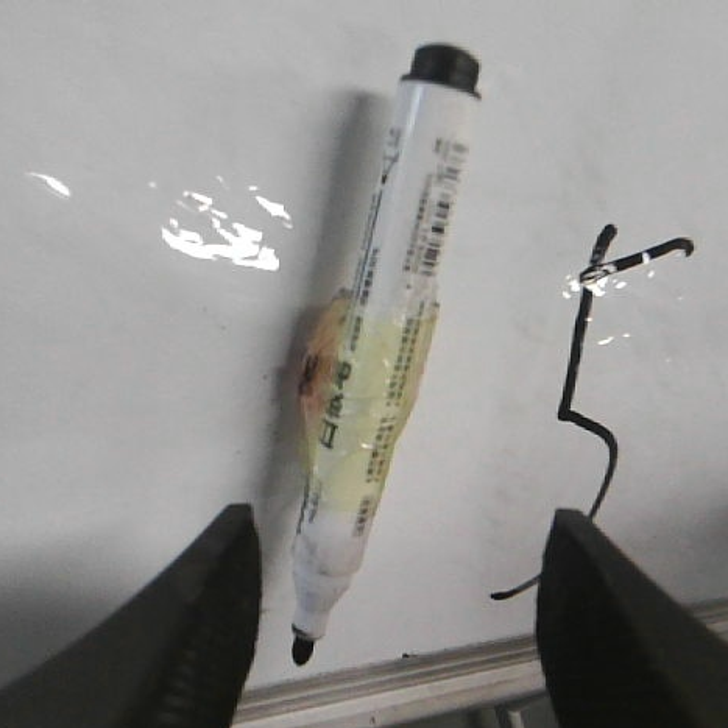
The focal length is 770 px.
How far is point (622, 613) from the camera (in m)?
0.08
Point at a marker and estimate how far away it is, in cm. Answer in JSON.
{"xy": [367, 354], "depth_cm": 15.1}
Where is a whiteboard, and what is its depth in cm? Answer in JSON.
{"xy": [103, 365], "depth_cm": 14.7}
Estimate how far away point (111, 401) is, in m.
0.15
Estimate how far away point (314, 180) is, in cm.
15.4
